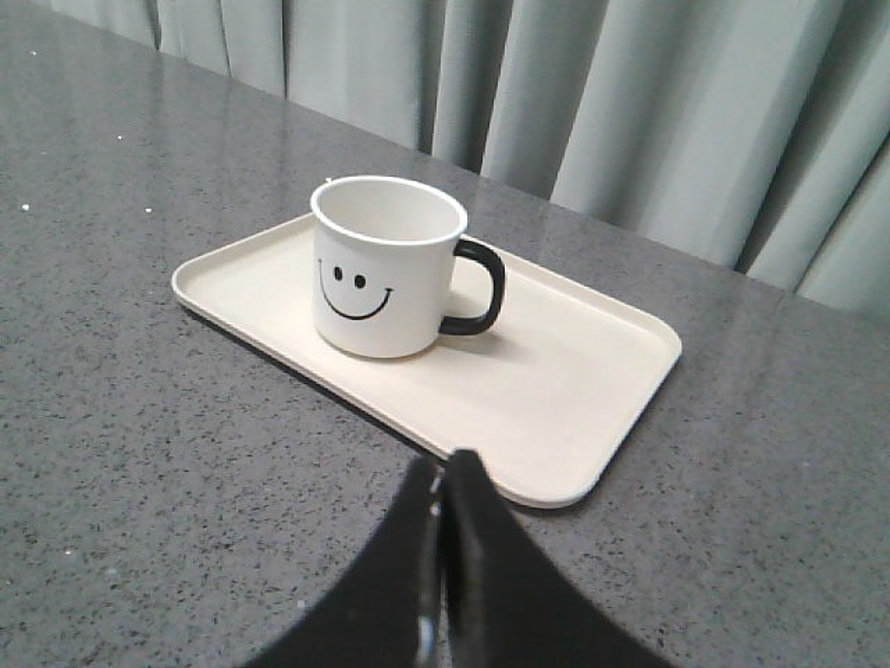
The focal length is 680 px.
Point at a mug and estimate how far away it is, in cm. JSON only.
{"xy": [409, 258], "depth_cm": 37.8}
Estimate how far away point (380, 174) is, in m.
0.68
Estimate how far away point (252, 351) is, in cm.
42.0
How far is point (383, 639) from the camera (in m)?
0.06
